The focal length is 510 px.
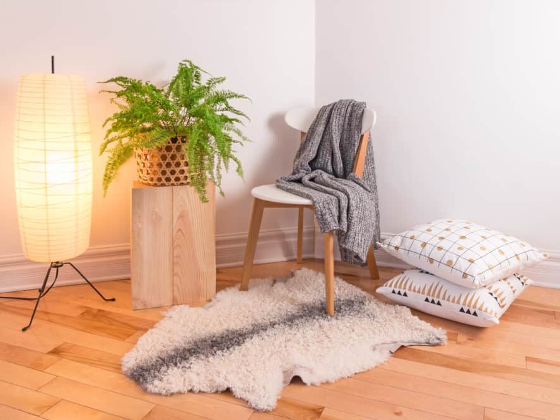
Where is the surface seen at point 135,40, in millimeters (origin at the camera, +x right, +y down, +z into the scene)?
(-625, -735, 2233)

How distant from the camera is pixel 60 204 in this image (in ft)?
6.20

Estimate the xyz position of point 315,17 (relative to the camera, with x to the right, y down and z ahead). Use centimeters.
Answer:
(18, -96, 258)

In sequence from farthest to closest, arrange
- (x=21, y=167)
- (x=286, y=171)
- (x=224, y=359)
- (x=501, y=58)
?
(x=286, y=171), (x=501, y=58), (x=21, y=167), (x=224, y=359)

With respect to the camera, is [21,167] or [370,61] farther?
[370,61]

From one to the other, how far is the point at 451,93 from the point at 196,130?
1199mm

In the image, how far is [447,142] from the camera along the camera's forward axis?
92.5 inches

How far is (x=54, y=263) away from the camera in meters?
2.02

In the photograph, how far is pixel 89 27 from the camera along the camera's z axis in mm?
2150

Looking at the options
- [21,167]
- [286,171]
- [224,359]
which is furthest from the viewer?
[286,171]

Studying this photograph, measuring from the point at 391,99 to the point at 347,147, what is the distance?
15.9 inches

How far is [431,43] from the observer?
2.33 meters

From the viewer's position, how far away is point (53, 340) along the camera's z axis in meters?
1.74

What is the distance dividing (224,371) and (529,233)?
4.99 ft

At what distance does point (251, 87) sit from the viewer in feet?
8.12

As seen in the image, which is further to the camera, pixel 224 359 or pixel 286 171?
pixel 286 171

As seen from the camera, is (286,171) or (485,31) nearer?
(485,31)

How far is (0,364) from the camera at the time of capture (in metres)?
1.58

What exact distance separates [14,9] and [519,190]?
2217 mm

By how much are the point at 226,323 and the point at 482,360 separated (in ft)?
2.81

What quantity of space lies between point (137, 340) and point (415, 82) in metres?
1.65

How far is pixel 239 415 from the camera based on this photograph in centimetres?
132

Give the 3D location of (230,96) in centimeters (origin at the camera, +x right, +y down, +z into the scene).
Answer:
(-19, -44, 202)
